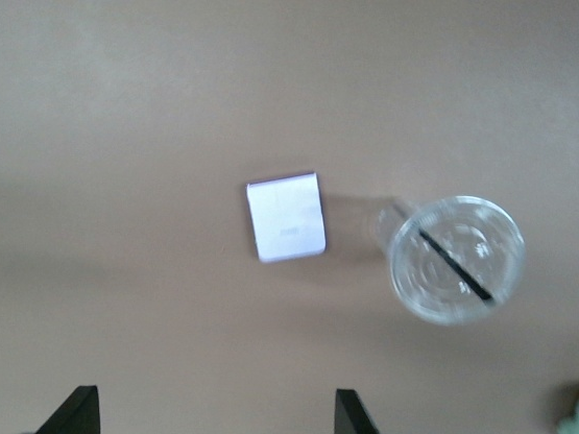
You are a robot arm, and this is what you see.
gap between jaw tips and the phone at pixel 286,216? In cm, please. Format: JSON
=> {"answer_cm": 29.5}
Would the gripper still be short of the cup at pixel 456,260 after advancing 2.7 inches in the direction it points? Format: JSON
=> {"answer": true}
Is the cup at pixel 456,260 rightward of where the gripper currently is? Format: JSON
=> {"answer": true}
